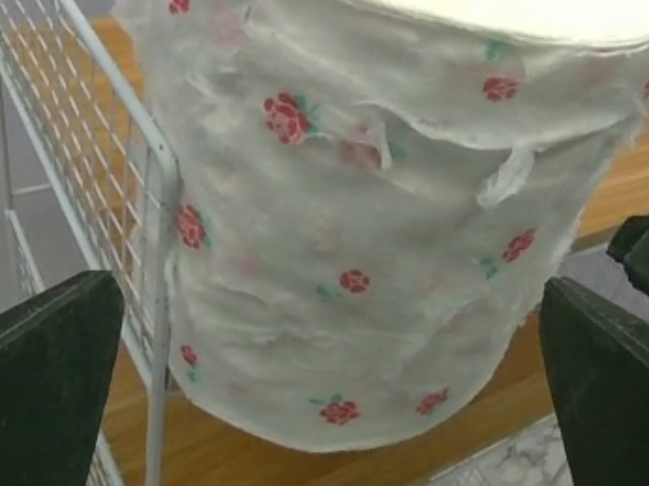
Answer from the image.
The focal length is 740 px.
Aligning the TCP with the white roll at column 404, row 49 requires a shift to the right.
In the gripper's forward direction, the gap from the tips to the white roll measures 1 cm.
